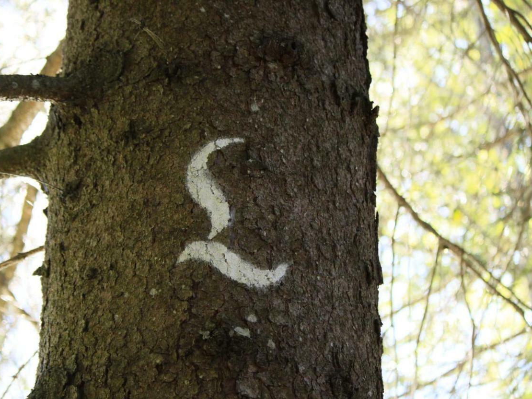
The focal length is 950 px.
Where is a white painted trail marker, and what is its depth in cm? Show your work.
Location: (220, 222)
Edges: (195, 155), (247, 285)
Size in pixels = √((247 − 195)² + (285 − 155)²) = 140 px
Real size ≈ 11.7 cm
Depth = focal length × real size / size in pixels = 950 × 11.7 / 140 = 79.4 cm
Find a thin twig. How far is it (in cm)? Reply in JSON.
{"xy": [10, 174], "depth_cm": 90.6}
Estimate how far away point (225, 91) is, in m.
0.83
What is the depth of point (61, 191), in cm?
86.1
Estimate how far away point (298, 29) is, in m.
0.88
